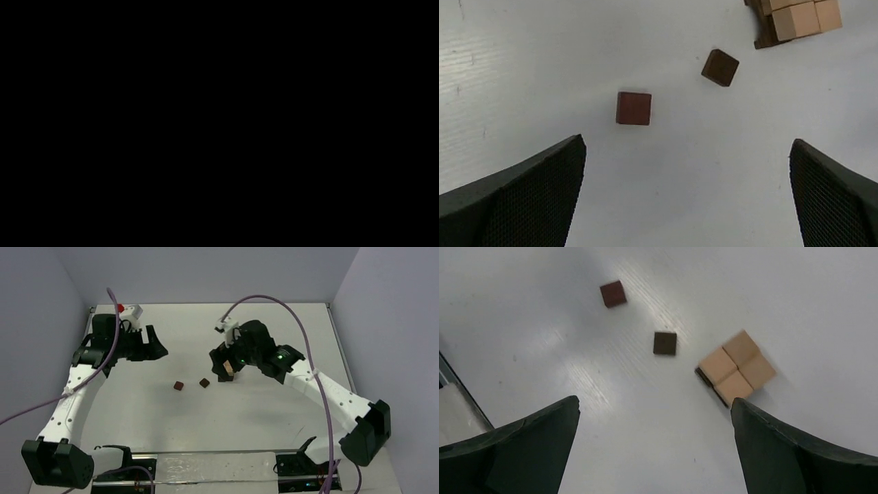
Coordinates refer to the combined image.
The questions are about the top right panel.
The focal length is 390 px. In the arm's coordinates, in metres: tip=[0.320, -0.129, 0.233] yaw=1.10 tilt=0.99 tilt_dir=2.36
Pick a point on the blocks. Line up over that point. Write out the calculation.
Blocks: at (634, 108)
Spot straight below the gripper: (590, 125)
Gap right in the picture ≈ 0.037 m
Gap up in the picture ≈ 0.015 m
Picture right, in the arm's axes = (cos(yaw), sin(yaw)) = (cos(1.10), sin(1.10)) = (0.454, 0.891)
Picture up, in the arm's axes = (-sin(yaw), cos(yaw)) = (-0.891, 0.454)
Move = gap right · picture right + gap up · picture up = 0.037 · (0.454, 0.891) + 0.015 · (-0.891, 0.454) = (0.003, 0.040) m
Target = tip + move = (0.320, -0.129) + (0.003, 0.040) = (0.323, -0.089) m
Distance to move = √(0.003² + 0.040²) = 0.040 m
Lined up before moving (within 0.02 m)? 0.040 ≥ 0.02, so no
